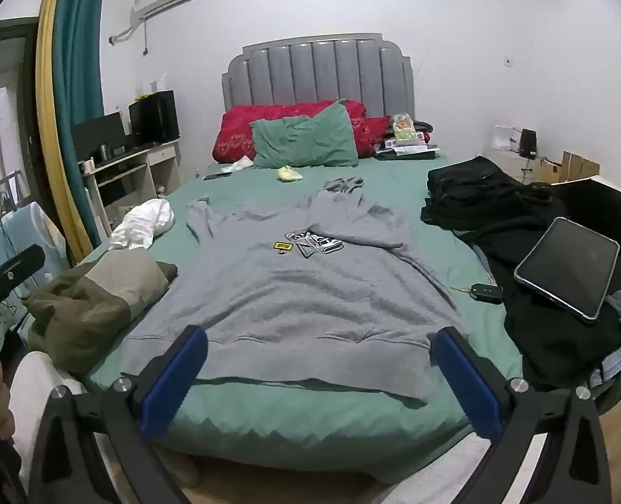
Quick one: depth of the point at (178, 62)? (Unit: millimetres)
1718

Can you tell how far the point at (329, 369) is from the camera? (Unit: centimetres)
36.7

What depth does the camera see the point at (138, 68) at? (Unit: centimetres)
172.3

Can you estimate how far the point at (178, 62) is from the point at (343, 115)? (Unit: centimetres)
170.2

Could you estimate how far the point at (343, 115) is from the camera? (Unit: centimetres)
132.1

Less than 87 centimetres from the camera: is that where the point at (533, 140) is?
no

